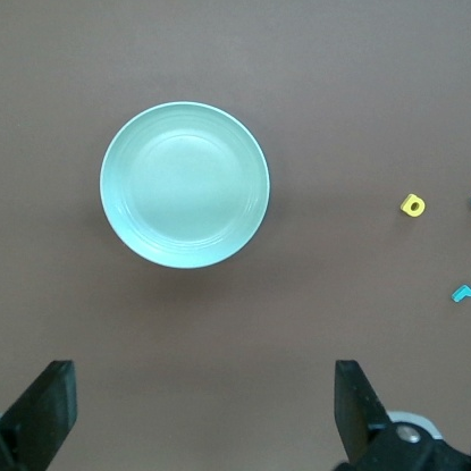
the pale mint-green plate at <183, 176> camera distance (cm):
53.2
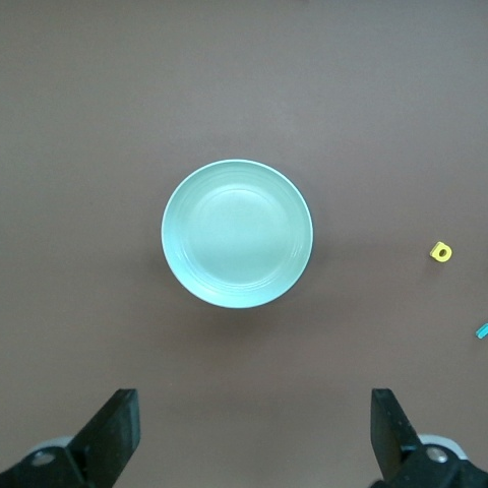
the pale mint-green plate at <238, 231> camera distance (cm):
53.4
